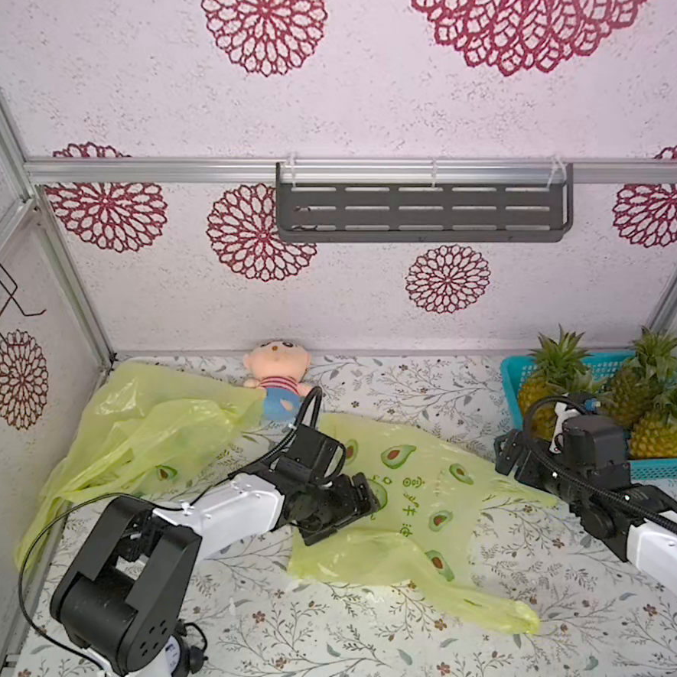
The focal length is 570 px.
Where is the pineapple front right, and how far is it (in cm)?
(672, 429), 95.2 cm
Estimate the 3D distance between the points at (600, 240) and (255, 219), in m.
0.651
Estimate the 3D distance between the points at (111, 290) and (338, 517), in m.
0.683
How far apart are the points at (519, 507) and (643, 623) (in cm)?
25.4
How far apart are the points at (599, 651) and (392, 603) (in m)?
0.314
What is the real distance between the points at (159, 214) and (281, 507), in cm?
63.9
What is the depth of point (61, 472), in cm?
103.5
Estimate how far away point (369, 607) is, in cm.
89.1
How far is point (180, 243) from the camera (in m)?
1.067
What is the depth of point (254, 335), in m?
1.240
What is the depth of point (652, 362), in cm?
97.9
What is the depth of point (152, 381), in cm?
107.0
